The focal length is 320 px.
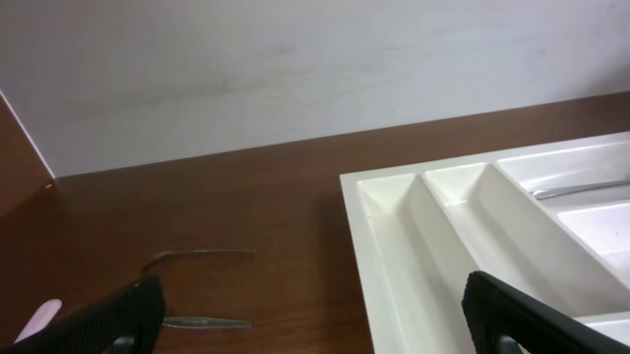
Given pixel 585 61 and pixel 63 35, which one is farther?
pixel 585 61

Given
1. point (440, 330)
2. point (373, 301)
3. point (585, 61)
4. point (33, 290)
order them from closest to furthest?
1. point (373, 301)
2. point (440, 330)
3. point (33, 290)
4. point (585, 61)

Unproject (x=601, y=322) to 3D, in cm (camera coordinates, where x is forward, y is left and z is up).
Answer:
(19.8, -17.9, -9.0)

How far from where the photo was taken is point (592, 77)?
57.6 cm

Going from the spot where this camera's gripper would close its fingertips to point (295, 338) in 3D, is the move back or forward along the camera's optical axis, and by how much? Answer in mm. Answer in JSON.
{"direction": "forward", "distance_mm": 171}

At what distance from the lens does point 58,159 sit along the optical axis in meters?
0.617

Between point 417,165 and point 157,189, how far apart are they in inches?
16.46

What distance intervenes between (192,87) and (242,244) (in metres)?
0.329

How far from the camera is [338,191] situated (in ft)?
1.471

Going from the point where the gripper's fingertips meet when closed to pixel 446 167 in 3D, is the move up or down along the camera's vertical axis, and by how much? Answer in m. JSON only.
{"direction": "up", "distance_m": 0.046}

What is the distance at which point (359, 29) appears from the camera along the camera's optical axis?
527 millimetres

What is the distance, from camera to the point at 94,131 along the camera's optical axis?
1.949 ft

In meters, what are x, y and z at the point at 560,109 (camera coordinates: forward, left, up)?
(0.565, -0.437, 0.122)

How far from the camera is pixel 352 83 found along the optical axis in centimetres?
56.9

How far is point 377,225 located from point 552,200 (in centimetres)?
20.3

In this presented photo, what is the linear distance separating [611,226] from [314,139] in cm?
44.4

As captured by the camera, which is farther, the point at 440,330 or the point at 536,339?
the point at 440,330

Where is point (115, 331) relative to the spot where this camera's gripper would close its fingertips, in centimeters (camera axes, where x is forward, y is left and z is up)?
(-2.1, 4.6, -0.2)

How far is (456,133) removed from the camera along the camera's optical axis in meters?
0.547

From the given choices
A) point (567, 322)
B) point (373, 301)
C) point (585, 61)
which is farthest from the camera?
point (585, 61)

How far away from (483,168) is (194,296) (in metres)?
0.344

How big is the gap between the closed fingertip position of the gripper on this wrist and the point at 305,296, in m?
0.221

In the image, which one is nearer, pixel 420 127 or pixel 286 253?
pixel 286 253

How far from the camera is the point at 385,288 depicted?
0.789 feet

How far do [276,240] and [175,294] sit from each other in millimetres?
119

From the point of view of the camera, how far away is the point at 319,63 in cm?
55.1

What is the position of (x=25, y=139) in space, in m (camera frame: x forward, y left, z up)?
(0.587, 0.540, 0.072)
